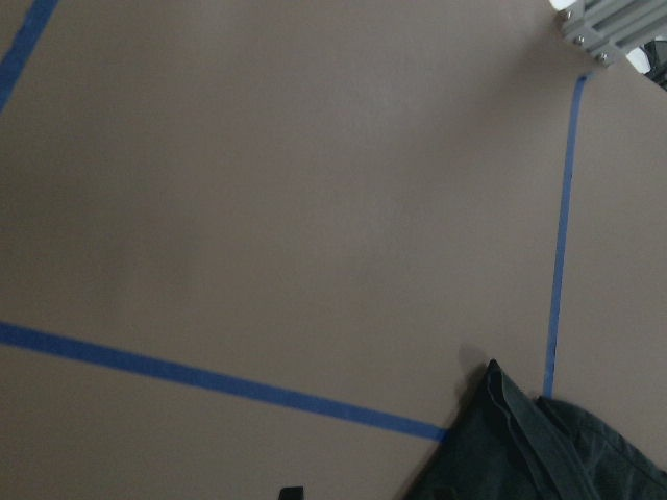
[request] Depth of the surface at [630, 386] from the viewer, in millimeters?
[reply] 408 mm
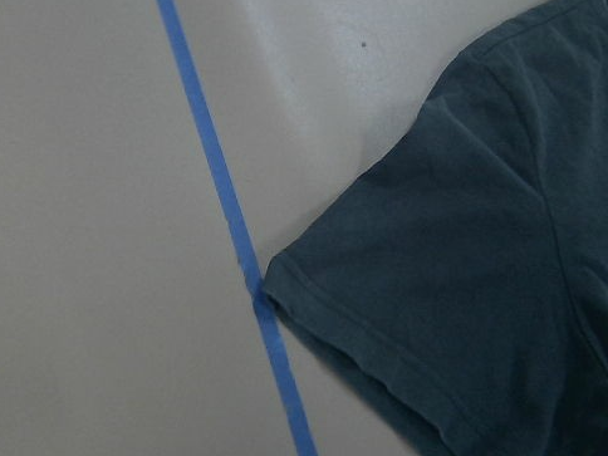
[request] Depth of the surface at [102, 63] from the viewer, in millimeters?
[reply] 347 mm
